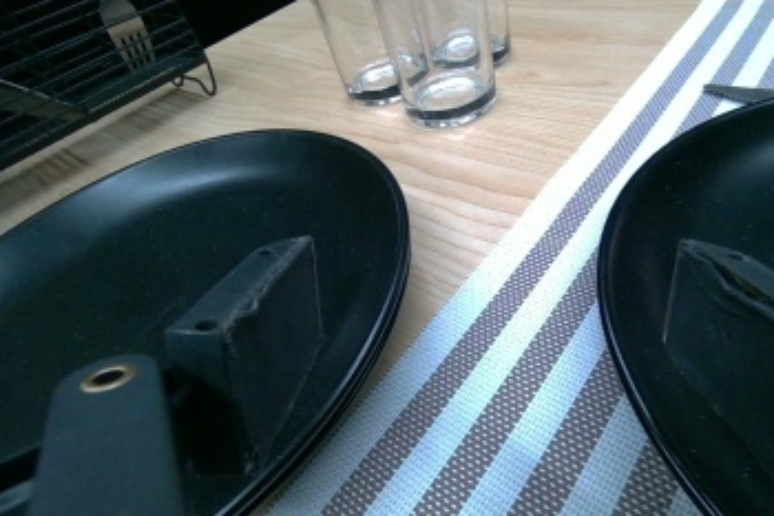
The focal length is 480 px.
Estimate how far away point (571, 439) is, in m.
0.139
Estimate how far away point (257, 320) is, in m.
0.074
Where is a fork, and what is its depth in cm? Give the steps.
Pixel: (122, 23)
Endpoints: (108, 33), (139, 16)
Apparent span = √((139 - 108)² + (33 - 16)²) = 35 px
True span ≈ 2.6 cm
Distance from the camera = focal length × true span / apparent span = 480 × 2.6 / 35 = 35.7 cm
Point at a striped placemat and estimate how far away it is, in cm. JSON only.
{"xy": [494, 430], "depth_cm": 14.6}
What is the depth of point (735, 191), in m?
0.181
